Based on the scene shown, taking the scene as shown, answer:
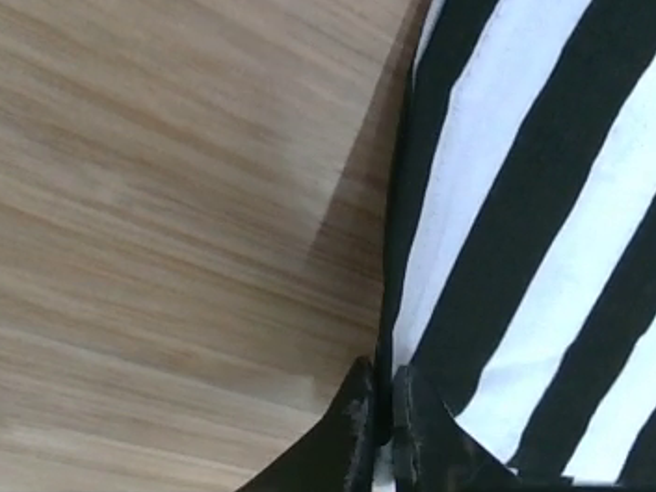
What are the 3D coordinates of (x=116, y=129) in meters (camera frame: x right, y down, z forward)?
(-0.034, -0.019, 0.124)

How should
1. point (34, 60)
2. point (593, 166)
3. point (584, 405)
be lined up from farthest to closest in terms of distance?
point (584, 405), point (593, 166), point (34, 60)

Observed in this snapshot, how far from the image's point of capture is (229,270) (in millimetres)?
138

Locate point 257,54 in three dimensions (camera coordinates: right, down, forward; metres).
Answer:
(-0.011, -0.032, 0.125)

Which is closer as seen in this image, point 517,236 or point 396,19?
point 396,19

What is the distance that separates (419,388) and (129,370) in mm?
56

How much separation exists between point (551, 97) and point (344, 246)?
4.9 centimetres

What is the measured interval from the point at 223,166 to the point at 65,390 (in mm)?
52

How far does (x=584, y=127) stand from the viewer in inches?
5.62

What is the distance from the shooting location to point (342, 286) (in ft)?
0.478

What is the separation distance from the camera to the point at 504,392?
0.532ft

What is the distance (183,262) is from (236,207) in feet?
0.046

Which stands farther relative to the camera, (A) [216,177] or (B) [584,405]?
(B) [584,405]

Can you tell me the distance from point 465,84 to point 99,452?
0.327 ft

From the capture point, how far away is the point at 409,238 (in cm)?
14.3

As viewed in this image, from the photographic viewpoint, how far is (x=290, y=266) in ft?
0.463

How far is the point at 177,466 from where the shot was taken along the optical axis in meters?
0.152

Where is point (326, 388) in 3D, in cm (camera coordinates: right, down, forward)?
(0.0, 3.0, 15.4)

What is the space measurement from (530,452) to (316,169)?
8.9 cm

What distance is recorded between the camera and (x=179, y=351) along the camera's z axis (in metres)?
0.142

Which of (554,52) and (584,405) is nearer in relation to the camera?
(554,52)

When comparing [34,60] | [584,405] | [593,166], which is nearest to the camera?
[34,60]

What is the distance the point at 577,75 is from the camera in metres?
0.138
